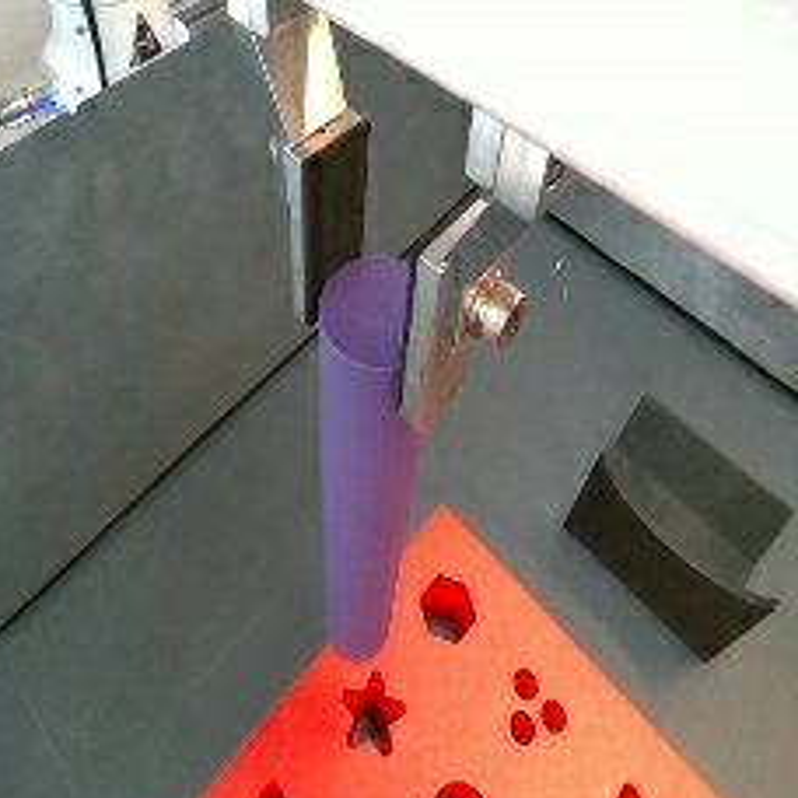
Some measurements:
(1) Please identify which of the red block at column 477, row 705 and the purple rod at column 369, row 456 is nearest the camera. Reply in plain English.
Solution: Between the red block at column 477, row 705 and the purple rod at column 369, row 456, the one that comes first in depth is the purple rod.
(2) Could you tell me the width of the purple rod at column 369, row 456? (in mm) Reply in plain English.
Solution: From the image, the width of the purple rod at column 369, row 456 is estimated at 29 millimeters.
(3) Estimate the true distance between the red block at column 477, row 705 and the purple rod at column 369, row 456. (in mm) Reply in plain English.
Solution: As the crow flies, the red block at column 477, row 705 to the purple rod at column 369, row 456 is 204 millimeters.
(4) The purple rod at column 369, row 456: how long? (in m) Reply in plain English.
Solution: Based on the photo, the length of the purple rod at column 369, row 456 is estimated at 0.153 meters.
